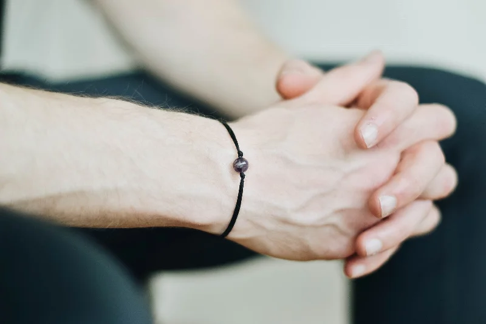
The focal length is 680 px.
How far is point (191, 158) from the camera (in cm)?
37.2
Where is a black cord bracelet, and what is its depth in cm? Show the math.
Pixel: (239, 169)
Edge pixels: (226, 236), (231, 127)
Span in pixels = sqrt((231 - 226)^2 + (236 - 127)^2) = 109 px
Real span ≈ 6.0 cm
Distance from the camera = focal length * real span / span in pixels = 680 * 6.0 / 109 = 37.4 cm
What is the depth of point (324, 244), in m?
0.410
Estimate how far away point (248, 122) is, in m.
0.407
